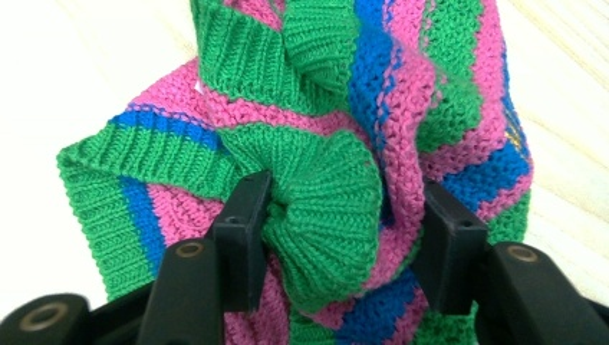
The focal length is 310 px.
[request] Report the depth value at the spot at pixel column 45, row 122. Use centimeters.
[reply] It's about 11.1 cm away.
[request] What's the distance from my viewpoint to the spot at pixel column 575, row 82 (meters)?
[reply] Maybe 0.128 m.
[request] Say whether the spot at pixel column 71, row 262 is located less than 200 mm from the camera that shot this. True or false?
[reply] true
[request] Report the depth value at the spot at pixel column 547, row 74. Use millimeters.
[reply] It's about 127 mm away.
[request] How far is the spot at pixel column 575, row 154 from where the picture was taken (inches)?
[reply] 4.8 in or so.
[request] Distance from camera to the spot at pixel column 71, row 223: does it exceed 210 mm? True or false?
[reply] false
